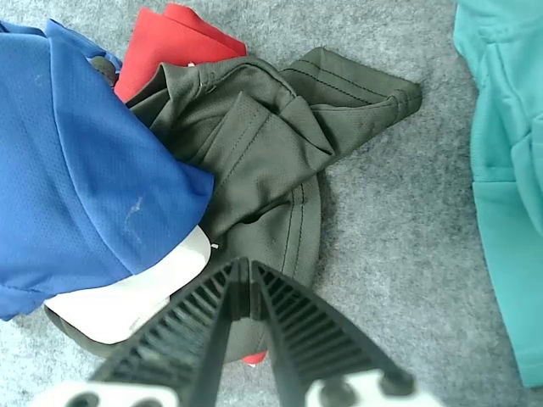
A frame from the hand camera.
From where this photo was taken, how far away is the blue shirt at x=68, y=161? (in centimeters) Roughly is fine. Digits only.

16

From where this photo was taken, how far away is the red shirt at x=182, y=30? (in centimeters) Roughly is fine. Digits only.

20

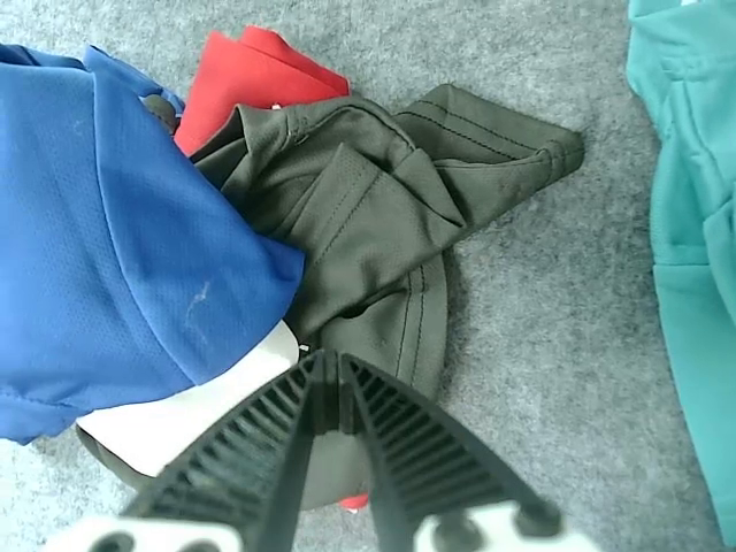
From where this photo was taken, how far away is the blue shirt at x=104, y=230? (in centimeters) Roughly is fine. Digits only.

16

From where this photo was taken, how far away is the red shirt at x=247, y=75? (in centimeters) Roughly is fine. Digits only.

21

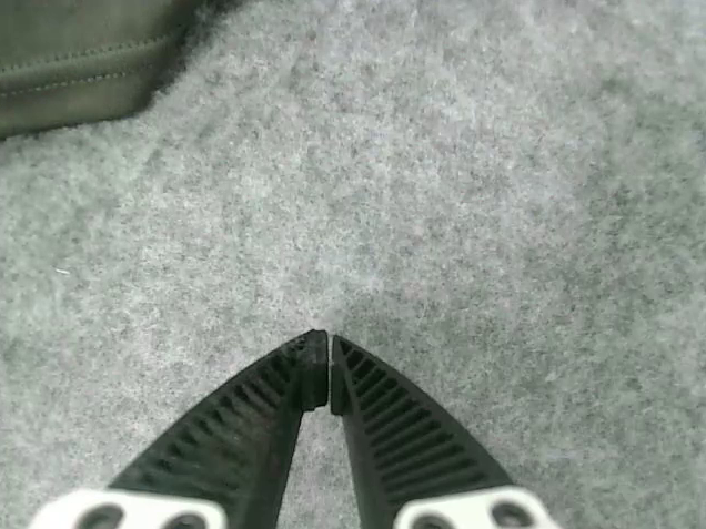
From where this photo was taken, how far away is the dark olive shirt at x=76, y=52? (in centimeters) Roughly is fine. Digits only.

14

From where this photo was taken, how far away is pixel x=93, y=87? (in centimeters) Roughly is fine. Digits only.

14

